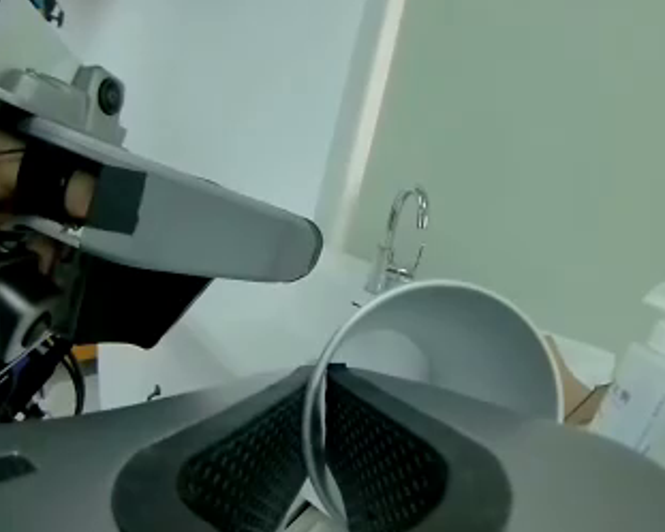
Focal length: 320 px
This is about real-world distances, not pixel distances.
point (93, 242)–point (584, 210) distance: 84.3 centimetres
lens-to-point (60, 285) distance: 13.0 centimetres
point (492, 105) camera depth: 69.0 centimetres
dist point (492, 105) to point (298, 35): 65.4 centimetres
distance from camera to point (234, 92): 105.6 centimetres
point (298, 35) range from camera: 85.7 centimetres
